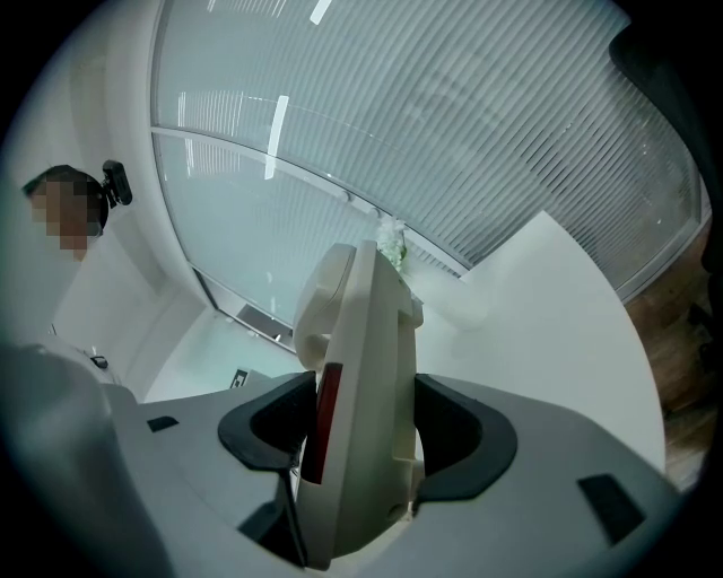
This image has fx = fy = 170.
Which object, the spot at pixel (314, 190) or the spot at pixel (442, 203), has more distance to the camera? the spot at pixel (314, 190)
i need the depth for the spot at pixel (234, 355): 155.1 cm
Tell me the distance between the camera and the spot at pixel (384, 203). 41.8 cm
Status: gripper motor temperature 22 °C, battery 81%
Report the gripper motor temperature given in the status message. 22 °C
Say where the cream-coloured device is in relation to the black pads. Between the two black pads
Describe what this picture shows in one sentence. A gripper with black-tipped jaws holds a cream-coloured plastic device with a dark red panel, in a bright room with a white table and a ribbed glass partition.
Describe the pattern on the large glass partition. It is covered in narrow parallel stripes.
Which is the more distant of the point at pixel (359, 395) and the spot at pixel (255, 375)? the spot at pixel (255, 375)
